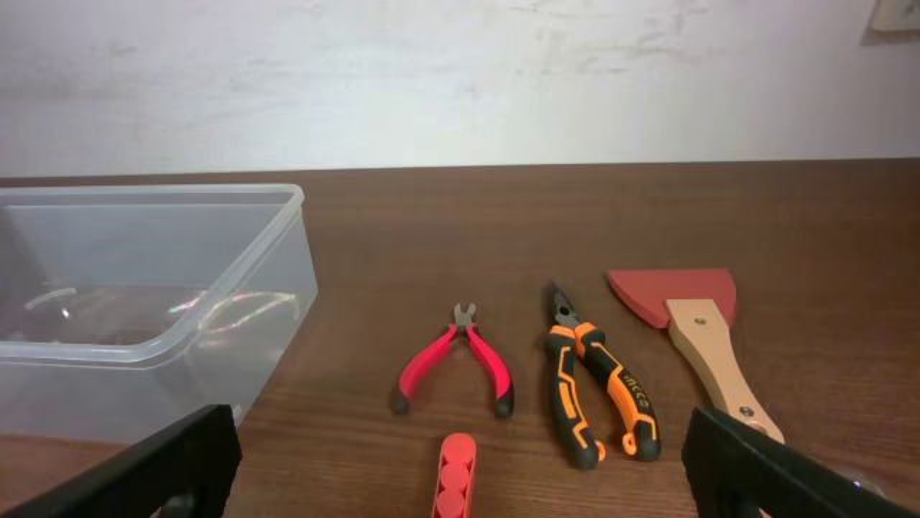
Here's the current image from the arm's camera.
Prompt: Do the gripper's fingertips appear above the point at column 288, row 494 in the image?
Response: Yep.

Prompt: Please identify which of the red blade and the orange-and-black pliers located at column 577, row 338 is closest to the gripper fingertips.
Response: Go with the orange-and-black pliers.

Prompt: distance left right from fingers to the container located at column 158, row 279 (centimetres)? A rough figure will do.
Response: Around 28 centimeters left.

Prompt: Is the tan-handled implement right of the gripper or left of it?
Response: I'd say right.

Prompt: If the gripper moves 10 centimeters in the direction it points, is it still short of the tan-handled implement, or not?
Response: Yep

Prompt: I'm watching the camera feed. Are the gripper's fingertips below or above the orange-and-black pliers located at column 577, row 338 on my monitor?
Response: In the photo, the gripper's fingertips are below the orange-and-black pliers located at column 577, row 338.

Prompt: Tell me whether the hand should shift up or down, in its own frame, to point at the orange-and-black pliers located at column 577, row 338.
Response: It's down.

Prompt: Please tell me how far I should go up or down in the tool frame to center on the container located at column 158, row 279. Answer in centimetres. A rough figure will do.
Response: Shift 13 centimeters down.

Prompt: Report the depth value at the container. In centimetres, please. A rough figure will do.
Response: I'd say 43 centimeters.

